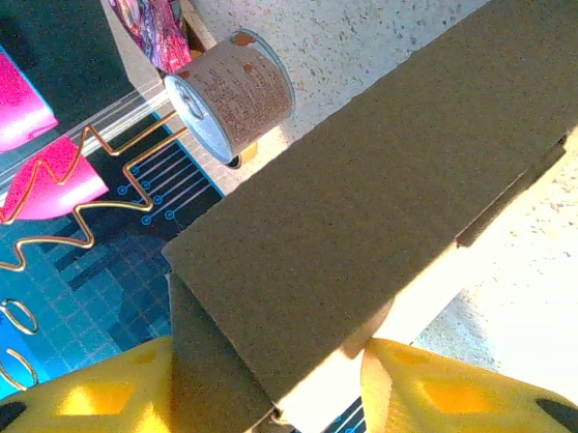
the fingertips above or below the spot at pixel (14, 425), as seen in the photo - Above.
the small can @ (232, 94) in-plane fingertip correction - Left 1.1 inches, up 0.8 inches.
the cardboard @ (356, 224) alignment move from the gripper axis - Right 0.7 inches, up 1.1 inches.
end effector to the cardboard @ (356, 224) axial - 0.5 inches.
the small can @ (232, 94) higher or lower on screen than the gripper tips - Higher.
